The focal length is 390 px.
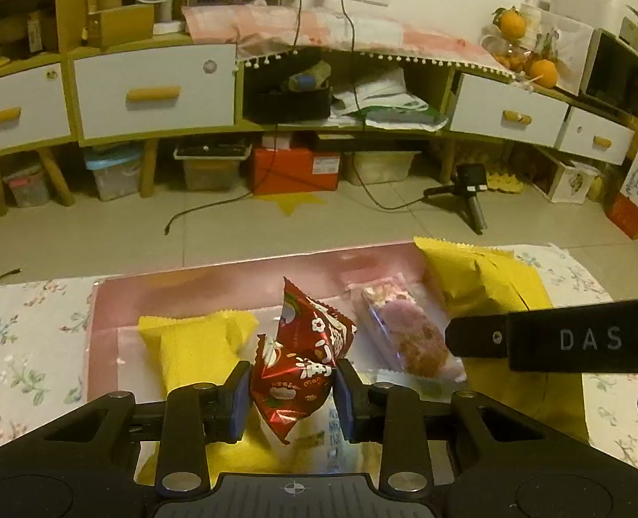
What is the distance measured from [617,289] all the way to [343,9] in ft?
3.739

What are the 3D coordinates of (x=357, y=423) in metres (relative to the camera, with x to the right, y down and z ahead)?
(0.011, 0.043, 0.095)

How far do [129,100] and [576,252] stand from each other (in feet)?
4.254

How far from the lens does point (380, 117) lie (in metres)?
0.897

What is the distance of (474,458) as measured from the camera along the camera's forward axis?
0.067m

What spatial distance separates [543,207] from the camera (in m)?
1.187

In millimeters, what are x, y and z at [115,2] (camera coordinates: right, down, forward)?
(-462, -613, 660)

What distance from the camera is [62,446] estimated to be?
5.8cm

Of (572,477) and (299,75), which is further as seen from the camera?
(299,75)

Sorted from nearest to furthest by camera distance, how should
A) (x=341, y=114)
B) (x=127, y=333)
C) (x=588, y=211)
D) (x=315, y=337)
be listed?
(x=315, y=337), (x=127, y=333), (x=341, y=114), (x=588, y=211)

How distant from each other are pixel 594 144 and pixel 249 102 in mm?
1191

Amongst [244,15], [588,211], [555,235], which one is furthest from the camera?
[588,211]

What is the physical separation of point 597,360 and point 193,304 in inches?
8.96

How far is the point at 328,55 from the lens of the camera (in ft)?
2.732

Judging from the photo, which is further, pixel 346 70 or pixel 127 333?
pixel 346 70

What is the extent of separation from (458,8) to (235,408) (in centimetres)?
134.1

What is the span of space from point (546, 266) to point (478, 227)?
640 mm

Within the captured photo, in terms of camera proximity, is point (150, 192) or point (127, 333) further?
point (150, 192)

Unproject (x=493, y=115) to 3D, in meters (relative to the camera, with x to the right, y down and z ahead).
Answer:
(0.497, -0.407, 0.958)

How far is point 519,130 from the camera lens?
1007 mm

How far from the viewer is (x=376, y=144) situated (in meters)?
0.995

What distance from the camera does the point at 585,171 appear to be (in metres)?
1.161

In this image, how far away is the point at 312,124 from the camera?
2.895 feet
